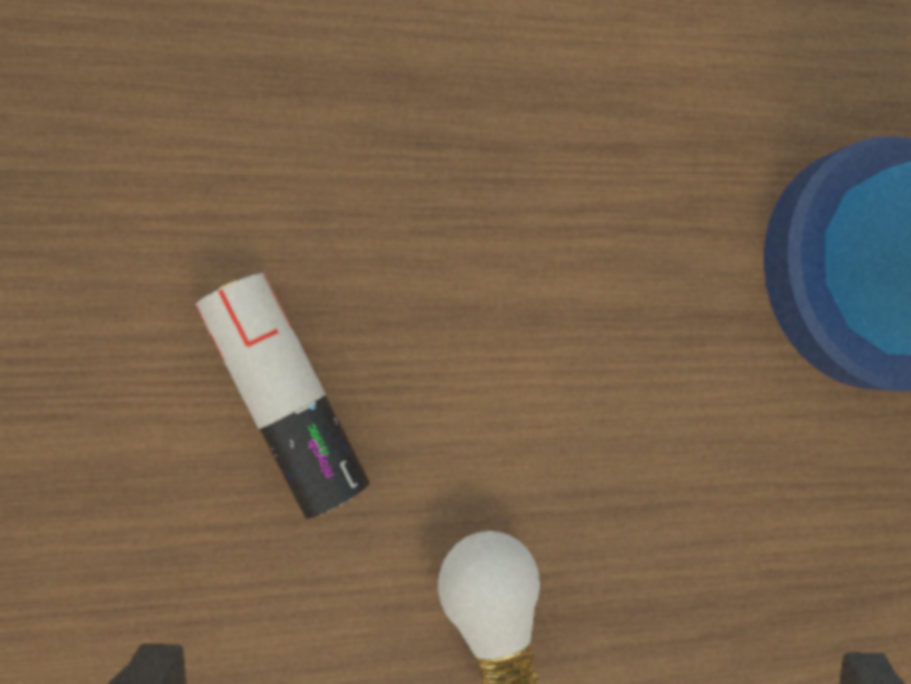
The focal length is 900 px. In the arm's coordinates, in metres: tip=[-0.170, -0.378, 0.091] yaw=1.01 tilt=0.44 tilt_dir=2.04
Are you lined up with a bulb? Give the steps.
Bulb: at (492, 603)
Going straight down, the gripper lands at: (413, 529)
Error right in the picture ≈ 0.020 m
Error up in the picture ≈ -0.016 m
Picture right, in the arm's axes = (cos(yaw), sin(yaw)) = (cos(1.01), sin(1.01)) = (0.532, 0.847)
Picture up, in the arm's axes = (-sin(yaw), cos(yaw)) = (-0.847, 0.532)
Move = error right * picture right + error up * picture up = 0.020 * (0.532, 0.847) + (-0.016) * (-0.847, 0.532) = (0.024, 0.008) m
Target = tip + move = (-0.170, -0.378) + (0.024, 0.008) = (-0.146, -0.370) m
Distance to move = sqrt(0.024^2 + 0.008^2) = 0.025 m
Lined up (within 0.02 m)? 0.025 >= 0.02, so no
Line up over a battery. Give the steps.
Battery: at (284, 394)
Going straight down, the gripper lands at: (413, 529)
Error right in the picture ≈ -0.040 m
Error up in the picture ≈ 0.042 m
Picture right, in the arm's axes = (cos(yaw), sin(yaw)) = (cos(1.01), sin(1.01)) = (0.532, 0.847)
Picture up, in the arm's axes = (-sin(yaw), cos(yaw)) = (-0.847, 0.532)
Move = error right * picture right + error up * picture up = -0.040 * (0.532, 0.847) + 0.042 * (-0.847, 0.532) = (-0.057, -0.012) m
Target = tip + move = (-0.170, -0.378) + (-0.057, -0.012) = (-0.227, -0.390) m
Distance to move = sqrt((-0.057)^2 + (-0.012)^2) = 0.058 m
Already lined up (within 0.02 m)? 0.058 >= 0.02, so no
